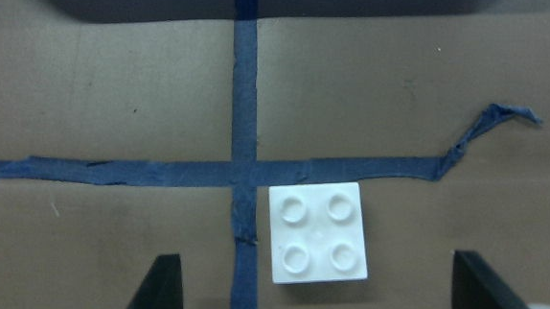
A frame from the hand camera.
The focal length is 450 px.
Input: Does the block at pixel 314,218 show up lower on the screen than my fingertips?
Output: No.
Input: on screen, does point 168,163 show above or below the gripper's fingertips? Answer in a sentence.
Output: In the image, point 168,163 is above the gripper's fingertips.
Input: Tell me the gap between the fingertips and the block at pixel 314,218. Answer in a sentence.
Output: From the end effector fingertips to the block at pixel 314,218 it is 18 millimeters.
